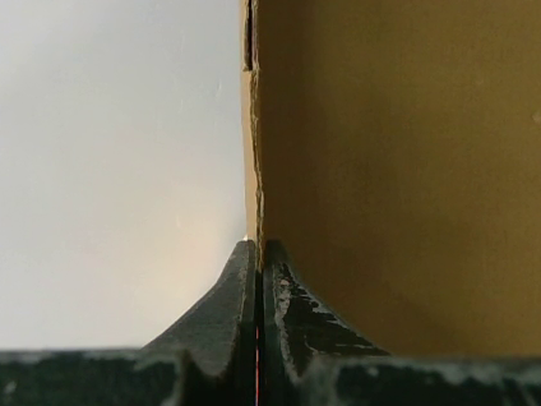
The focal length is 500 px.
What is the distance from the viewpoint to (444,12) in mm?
165

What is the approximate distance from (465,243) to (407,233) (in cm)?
2.2

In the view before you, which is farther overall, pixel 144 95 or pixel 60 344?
pixel 60 344

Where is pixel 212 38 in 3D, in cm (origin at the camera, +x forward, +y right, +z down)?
(53.1, -6.3, -17.7)

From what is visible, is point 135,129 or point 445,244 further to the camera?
point 135,129

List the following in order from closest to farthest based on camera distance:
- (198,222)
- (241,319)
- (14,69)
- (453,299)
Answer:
(241,319) < (453,299) < (14,69) < (198,222)

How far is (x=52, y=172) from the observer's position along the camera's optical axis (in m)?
0.56

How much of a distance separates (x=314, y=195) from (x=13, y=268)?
0.56 meters

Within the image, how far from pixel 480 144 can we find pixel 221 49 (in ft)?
1.36

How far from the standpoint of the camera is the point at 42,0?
0.47m

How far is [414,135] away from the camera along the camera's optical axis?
172 mm

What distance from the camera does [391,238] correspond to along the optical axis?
178 mm

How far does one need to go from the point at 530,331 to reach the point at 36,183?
52.8cm

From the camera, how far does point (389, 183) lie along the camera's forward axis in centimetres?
17.5

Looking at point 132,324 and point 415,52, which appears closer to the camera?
point 415,52

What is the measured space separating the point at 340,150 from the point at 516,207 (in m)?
0.07

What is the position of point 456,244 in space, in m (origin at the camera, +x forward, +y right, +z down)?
(0.181, 0.067, 0.015)

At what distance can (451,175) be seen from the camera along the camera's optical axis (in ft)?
0.58

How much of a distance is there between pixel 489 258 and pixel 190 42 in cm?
42.7

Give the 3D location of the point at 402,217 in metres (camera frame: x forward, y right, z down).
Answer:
(0.177, 0.047, 0.005)

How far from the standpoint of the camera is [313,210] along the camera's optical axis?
0.564 feet

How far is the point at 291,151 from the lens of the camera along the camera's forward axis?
0.548 ft

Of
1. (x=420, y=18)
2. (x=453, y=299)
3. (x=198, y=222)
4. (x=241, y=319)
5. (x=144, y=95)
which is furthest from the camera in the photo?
(x=198, y=222)
